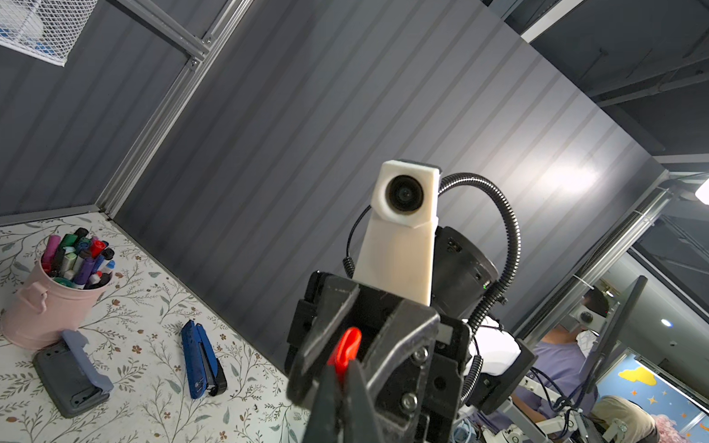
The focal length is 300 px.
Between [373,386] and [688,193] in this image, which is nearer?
[373,386]

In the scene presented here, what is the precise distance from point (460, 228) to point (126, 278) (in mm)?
771

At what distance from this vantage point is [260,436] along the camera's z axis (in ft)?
1.94

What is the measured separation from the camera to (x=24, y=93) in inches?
17.13

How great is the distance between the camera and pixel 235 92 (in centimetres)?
73.1

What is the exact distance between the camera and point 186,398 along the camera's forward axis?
0.54 m

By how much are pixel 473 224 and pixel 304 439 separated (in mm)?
762

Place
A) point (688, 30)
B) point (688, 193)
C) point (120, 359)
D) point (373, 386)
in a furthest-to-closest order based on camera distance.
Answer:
point (688, 30) → point (688, 193) → point (120, 359) → point (373, 386)

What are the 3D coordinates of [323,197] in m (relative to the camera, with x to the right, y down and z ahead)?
(-0.082, -0.059, 0.764)

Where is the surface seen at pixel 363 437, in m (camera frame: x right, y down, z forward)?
(0.002, 0.044, 0.069)

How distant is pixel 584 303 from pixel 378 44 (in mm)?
758

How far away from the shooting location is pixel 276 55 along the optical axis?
2.352ft

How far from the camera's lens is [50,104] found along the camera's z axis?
48.3 cm

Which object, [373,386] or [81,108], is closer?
[373,386]

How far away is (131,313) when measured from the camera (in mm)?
578

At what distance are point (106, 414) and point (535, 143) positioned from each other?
945 mm

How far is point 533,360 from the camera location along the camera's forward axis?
47.1cm

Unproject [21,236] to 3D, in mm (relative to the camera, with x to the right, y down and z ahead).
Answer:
(-616, 26, 522)

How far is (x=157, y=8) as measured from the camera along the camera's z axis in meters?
0.52

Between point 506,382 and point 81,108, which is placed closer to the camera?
point 506,382

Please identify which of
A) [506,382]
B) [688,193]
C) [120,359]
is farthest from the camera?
[688,193]

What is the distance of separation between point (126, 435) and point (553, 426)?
35.41 inches

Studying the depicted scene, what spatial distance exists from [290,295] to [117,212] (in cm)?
51.4
